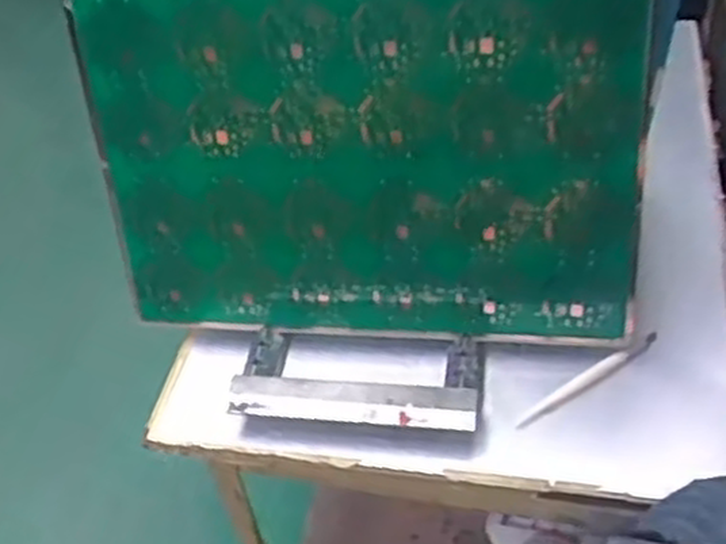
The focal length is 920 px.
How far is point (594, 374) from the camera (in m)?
0.739
